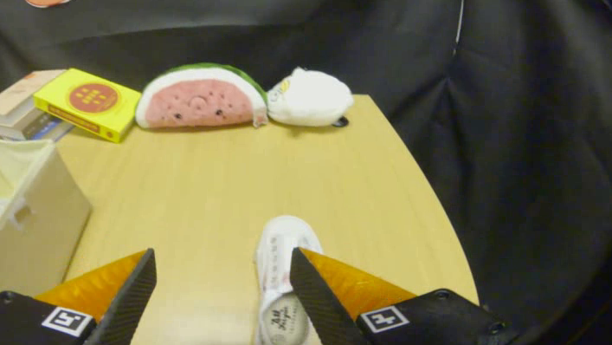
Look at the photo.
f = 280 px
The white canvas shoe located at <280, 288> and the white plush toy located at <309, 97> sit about 451 mm from each other.
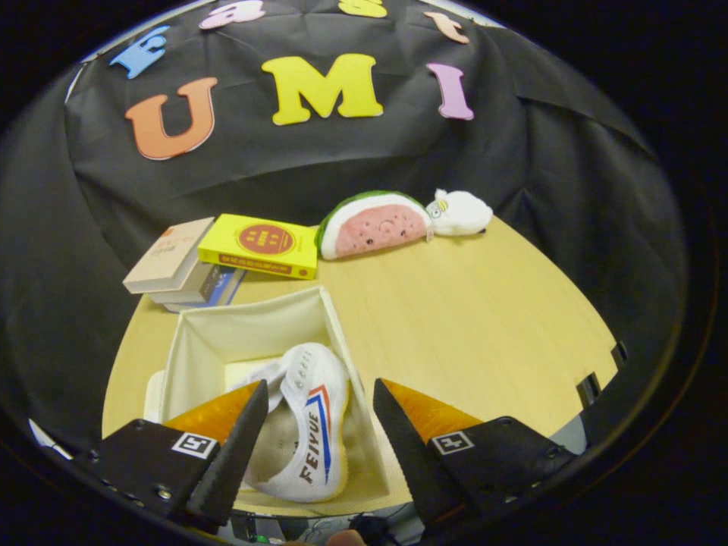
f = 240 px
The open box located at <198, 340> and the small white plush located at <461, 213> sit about 659 mm from each other.
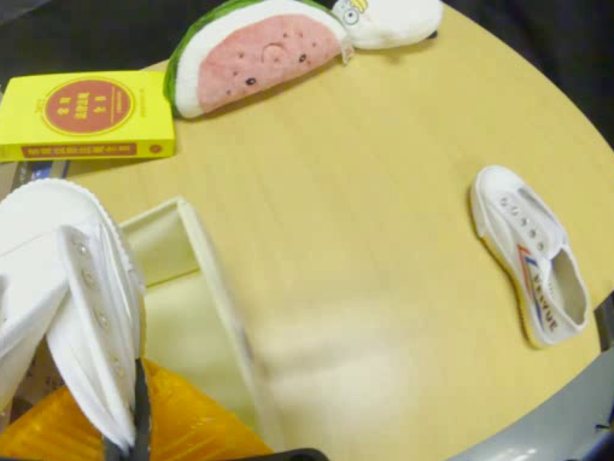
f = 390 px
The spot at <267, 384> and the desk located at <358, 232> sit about 213 mm from each other.
